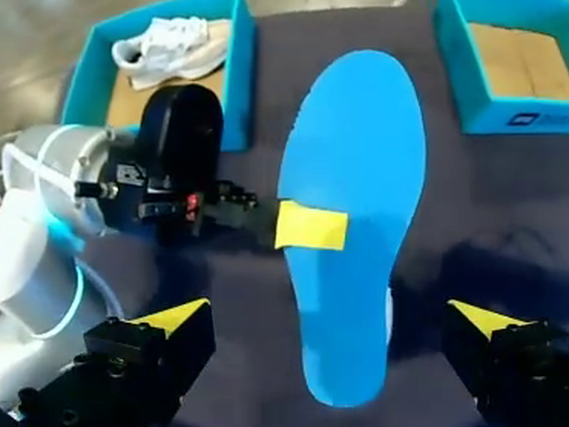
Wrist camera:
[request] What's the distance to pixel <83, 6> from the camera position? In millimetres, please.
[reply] Roughly 1912 millimetres.
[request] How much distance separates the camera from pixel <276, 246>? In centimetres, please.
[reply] Depth: 17.9 centimetres.
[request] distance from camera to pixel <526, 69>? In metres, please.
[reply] Close to 0.519 metres.
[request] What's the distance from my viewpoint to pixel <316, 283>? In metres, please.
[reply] It's roughly 0.199 metres from the lens.
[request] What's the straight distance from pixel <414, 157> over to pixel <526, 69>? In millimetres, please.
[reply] I get 637 millimetres.
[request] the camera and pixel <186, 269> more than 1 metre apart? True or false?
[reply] false
